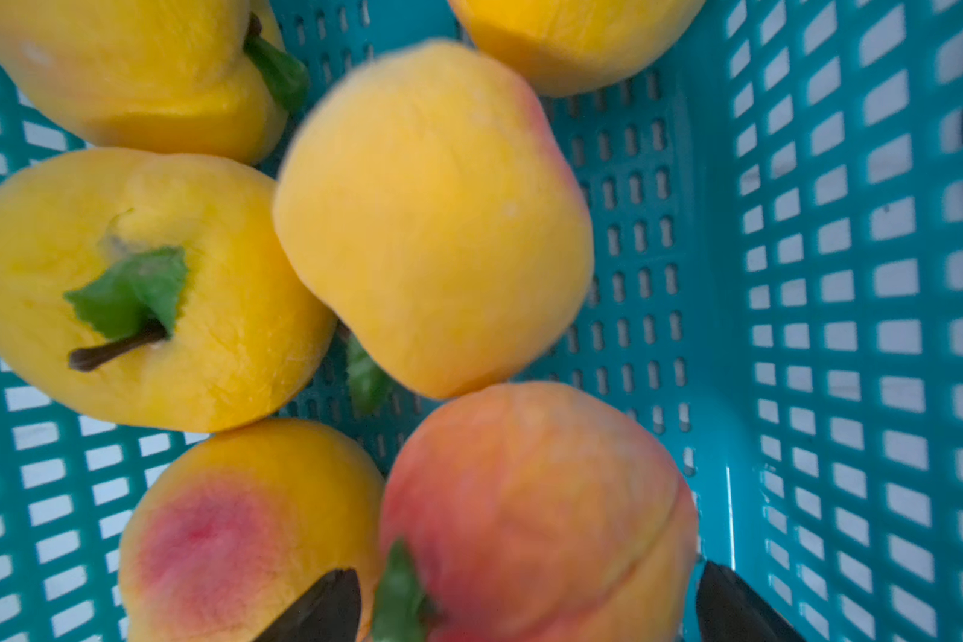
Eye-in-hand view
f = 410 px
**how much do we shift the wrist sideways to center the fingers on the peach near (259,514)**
Left by 2.9 inches.

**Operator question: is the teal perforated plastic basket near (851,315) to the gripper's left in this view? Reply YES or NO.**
NO.

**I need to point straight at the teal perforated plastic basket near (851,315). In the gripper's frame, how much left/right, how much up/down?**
Right by 3.0 inches and up by 2.1 inches.

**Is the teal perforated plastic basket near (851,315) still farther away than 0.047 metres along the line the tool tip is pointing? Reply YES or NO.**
NO.

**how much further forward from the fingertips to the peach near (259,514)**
Approximately 0.7 inches.

